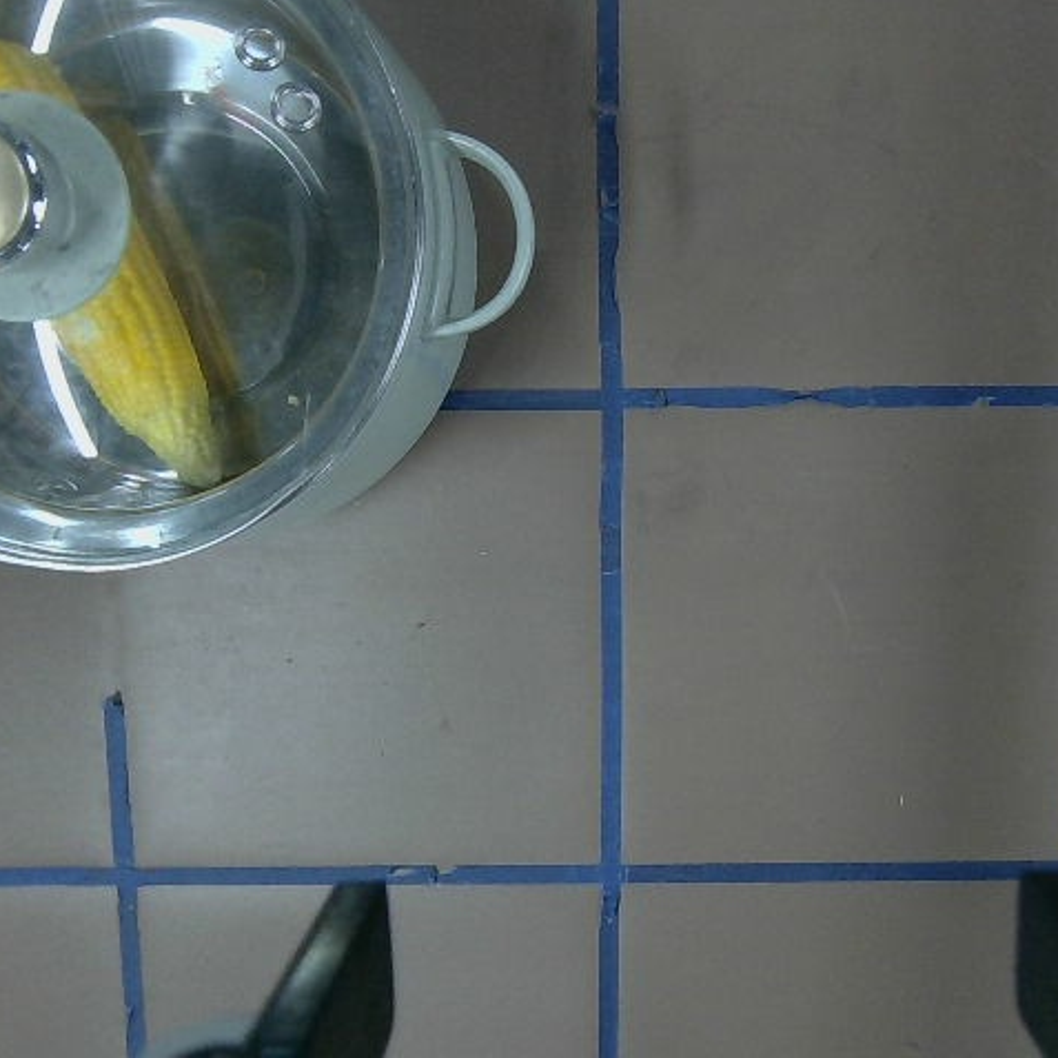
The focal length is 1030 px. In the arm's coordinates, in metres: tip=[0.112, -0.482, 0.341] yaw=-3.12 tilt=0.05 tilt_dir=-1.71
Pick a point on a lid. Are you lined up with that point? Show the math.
Lid: pixel (165, 236)
Spot straight below the gripper: (643, 603)
Offset right in the image ≈ -0.196 m
Offset up in the image ≈ 0.166 m
Image right, in the arm's axes = (cos(yaw), sin(yaw)) = (cos(-3.12), sin(-3.12)) = (-1.000, -0.022)
Image up, in the arm's axes = (-sin(yaw), cos(yaw)) = (0.022, -1.000)
Move = offset right × image right + offset up × image up = -0.196 × (-1.000, -0.022) + 0.166 × (0.022, -1.000) = (0.200, -0.162) m
New position = tip + move = (0.112, -0.482) + (0.200, -0.162) = (0.312, -0.644) m
Distance to move = √(0.200² + (-0.162)²) = 0.257 m
Lined up (within 0.02 m)? 0.257 ≥ 0.02, so no
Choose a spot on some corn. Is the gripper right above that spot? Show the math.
Corn: pixel (131, 347)
Spot straight below the gripper: (643, 603)
Offset right in the image ≈ -0.197 m
Offset up in the image ≈ 0.116 m
Image right, in the arm's axes = (cos(yaw), sin(yaw)) = (cos(-3.12), sin(-3.12)) = (-1.000, -0.022)
Image up, in the arm's axes = (-sin(yaw), cos(yaw)) = (0.022, -1.000)
Move = offset right × image right + offset up × image up = -0.197 × (-1.000, -0.022) + 0.116 × (0.022, -1.000) = (0.200, -0.112) m
New position = tip + move = (0.112, -0.482) + (0.200, -0.112) = (0.312, -0.594) m
Distance to move = √(0.200² + (-0.112)²) = 0.229 m
Lined up (within 0.02 m)? 0.229 ≥ 0.02, so no
